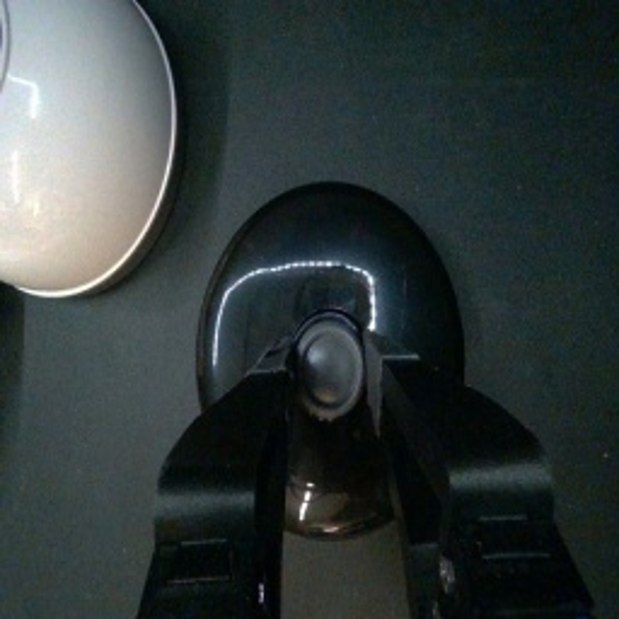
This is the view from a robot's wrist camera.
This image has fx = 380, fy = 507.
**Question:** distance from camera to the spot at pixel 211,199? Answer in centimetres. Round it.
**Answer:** approximately 21 centimetres

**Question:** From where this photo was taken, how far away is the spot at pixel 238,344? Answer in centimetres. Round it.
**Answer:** approximately 16 centimetres

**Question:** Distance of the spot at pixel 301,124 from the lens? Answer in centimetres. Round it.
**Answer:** approximately 20 centimetres

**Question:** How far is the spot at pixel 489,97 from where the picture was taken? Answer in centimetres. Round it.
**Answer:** approximately 18 centimetres

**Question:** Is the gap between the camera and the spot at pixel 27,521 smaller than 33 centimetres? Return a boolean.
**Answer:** true

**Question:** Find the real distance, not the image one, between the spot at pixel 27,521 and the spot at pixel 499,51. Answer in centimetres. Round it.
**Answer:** approximately 32 centimetres

